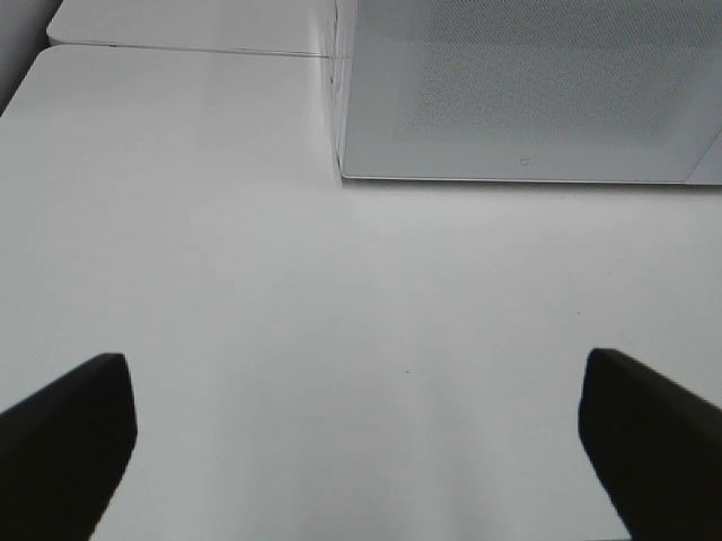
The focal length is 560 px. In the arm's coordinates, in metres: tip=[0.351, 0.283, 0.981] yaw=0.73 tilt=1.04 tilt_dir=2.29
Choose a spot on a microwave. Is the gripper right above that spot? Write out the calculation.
Microwave: pixel (531, 90)
Spot straight below the gripper: below the picture
Offset right in the picture ≈ 0.154 m
Offset up in the picture ≈ 0.348 m
Picture right, in the arm's axes = (cos(yaw), sin(yaw)) = (cos(0.73), sin(0.73)) = (0.745, 0.667)
Picture up, in the arm's axes = (-sin(yaw), cos(yaw)) = (-0.667, 0.745)
Move = offset right * picture right + offset up * picture up = 0.154 * (0.745, 0.667) + 0.348 * (-0.667, 0.745) = (-0.117, 0.362) m
Target = tip + move = (0.351, 0.283) + (-0.117, 0.362) = (0.234, 0.645) m
Length of the move = sqrt((-0.117)^2 + 0.362^2) = 0.380 m
Lined up (within 0.02 m)? 0.380 >= 0.02, so no
